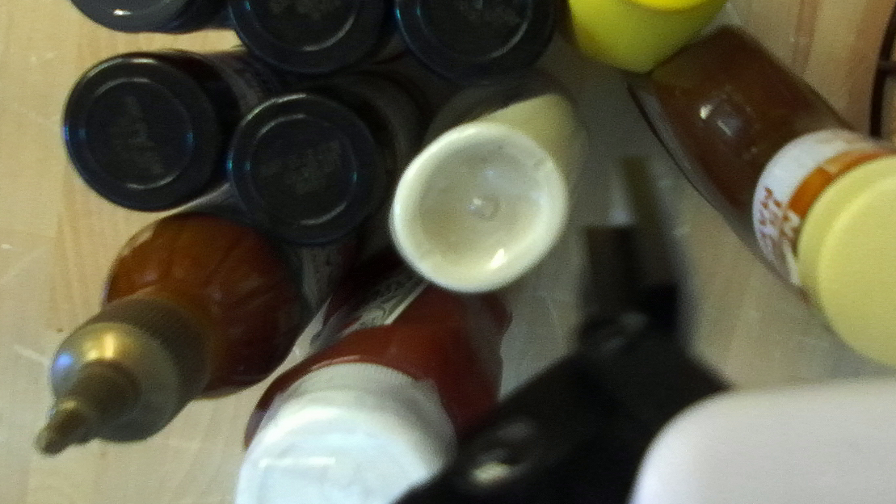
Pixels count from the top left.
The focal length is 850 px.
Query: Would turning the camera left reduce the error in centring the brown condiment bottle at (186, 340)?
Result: Yes
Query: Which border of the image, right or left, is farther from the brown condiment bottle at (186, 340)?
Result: Right
